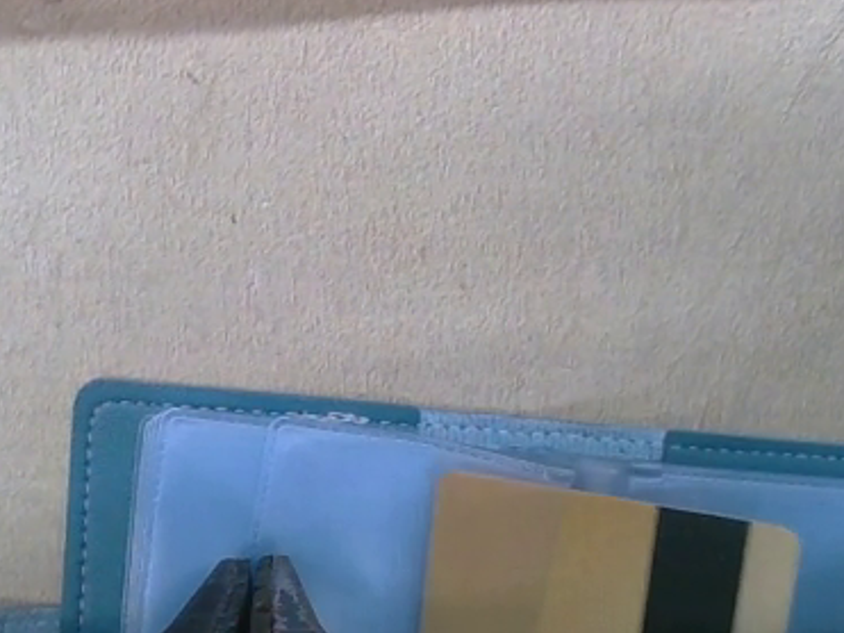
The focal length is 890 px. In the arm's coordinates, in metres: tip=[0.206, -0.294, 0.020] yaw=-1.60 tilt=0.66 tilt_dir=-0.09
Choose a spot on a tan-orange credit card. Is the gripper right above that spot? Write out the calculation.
Tan-orange credit card: at (569, 599)
Where the gripper would land: (250, 563)
Gap right in the picture ~ 0.052 m
Gap up in the picture ~ -0.001 m
Picture right, in the arm's axes = (cos(yaw), sin(yaw)) = (cos(-1.60), sin(-1.60)) = (-0.029, -1.000)
Picture up, in the arm's axes = (-sin(yaw), cos(yaw)) = (1.000, -0.029)
Move = gap right * picture right + gap up * picture up = 0.052 * (-0.029, -1.000) + (-0.001) * (1.000, -0.029) = (-0.003, -0.052) m
Target = tip + move = (0.206, -0.294) + (-0.003, -0.052) = (0.203, -0.346) m
Distance to move = sqrt((-0.003)**2 + (-0.052)**2) = 0.052 m
Lined up (within 0.02 m)? 0.052 >= 0.02, so no
